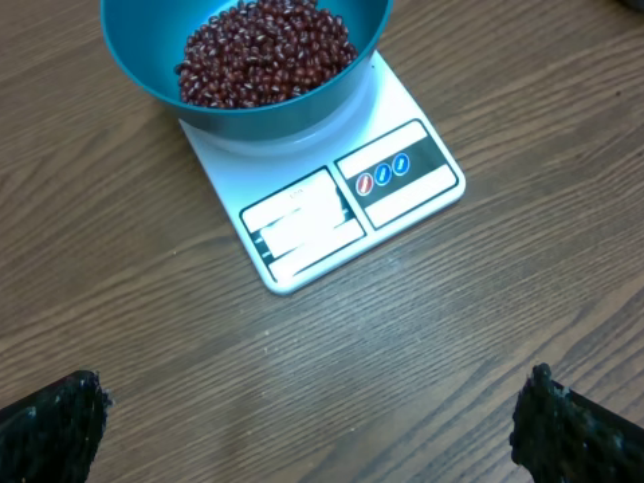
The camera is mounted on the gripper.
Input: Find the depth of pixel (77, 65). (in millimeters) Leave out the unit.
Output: 364
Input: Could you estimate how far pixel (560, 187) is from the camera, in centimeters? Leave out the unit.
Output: 30.5
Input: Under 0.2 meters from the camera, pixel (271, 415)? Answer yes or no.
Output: No.
